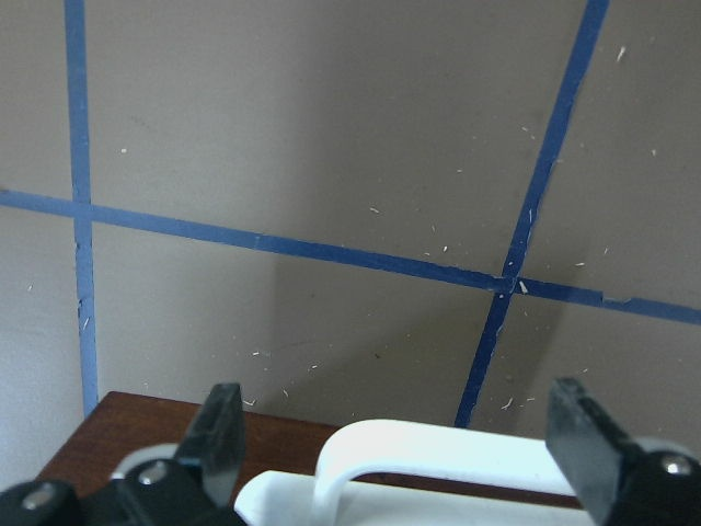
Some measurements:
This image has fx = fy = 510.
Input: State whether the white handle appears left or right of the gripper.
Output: right
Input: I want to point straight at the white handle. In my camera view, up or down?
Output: down
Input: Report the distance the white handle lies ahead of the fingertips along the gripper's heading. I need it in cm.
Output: 1.4
